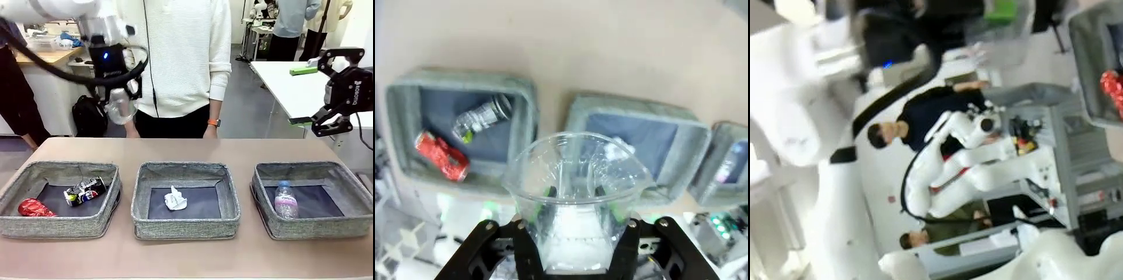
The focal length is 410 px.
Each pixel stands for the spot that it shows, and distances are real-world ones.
Can you measure pixel column 1119, row 175 to pixel column 773, row 53?
87.9 inches
Who is nearer to the camera, pixel column 1071, row 262 or pixel column 1119, row 175?
pixel column 1071, row 262
distance from camera to pixel column 1021, row 130?
84.2 inches
Which sits in front relative to the camera, pixel column 775, row 21 or pixel column 779, row 63?
pixel column 779, row 63
What distance separates pixel column 773, row 53 from the camera?
18.2 inches
How far is pixel column 828, row 22 from where the picture was taken?
16.8 inches
distance pixel column 1071, row 262 and pixel column 828, row 22
22.8 inches
